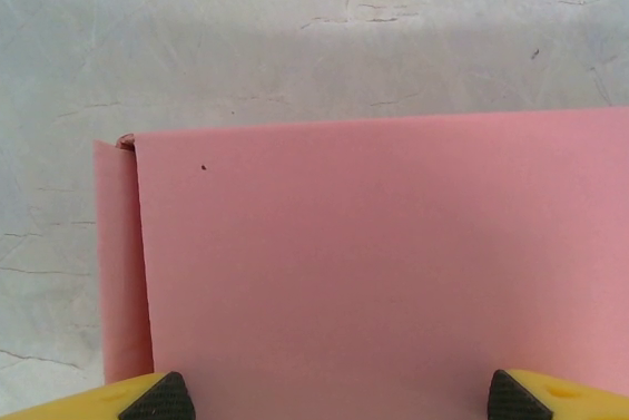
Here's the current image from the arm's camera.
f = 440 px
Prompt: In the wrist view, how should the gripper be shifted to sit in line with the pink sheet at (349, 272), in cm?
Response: right: 0.3 centimeters, up: 2.3 centimeters

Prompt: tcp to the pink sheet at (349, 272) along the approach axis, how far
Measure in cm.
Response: 1.2 centimeters

